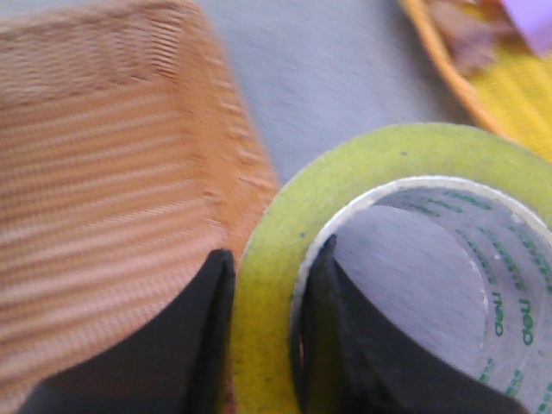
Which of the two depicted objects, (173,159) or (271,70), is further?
(271,70)

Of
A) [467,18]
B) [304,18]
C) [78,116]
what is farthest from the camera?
[304,18]

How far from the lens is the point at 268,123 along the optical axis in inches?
15.08

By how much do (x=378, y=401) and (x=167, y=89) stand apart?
360mm

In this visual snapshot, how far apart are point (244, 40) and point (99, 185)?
8.39 inches

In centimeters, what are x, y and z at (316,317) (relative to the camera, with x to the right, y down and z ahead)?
(0.9, 3.0, 9.8)

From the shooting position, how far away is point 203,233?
1.025ft

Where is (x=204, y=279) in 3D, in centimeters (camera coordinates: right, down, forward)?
(-1.7, 2.1, 10.0)

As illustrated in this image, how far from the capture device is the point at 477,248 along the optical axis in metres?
0.151

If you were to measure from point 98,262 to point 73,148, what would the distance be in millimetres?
105

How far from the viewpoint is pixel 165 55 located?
1.217ft

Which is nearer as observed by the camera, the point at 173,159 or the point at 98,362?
the point at 98,362

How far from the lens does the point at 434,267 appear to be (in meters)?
0.317

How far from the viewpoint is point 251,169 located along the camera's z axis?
27.9 centimetres

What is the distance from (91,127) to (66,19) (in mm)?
86

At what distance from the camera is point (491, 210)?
4.71 inches

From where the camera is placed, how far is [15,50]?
1.106ft

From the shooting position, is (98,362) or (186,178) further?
(186,178)

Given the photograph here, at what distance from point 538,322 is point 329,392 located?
8.1cm

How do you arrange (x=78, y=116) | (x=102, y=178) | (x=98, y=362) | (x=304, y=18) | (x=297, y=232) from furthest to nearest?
(x=304, y=18) → (x=78, y=116) → (x=102, y=178) → (x=297, y=232) → (x=98, y=362)

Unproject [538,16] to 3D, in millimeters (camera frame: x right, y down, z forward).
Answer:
(233, -152, 378)

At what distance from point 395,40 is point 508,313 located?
0.367 m

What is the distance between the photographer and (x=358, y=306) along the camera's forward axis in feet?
0.293
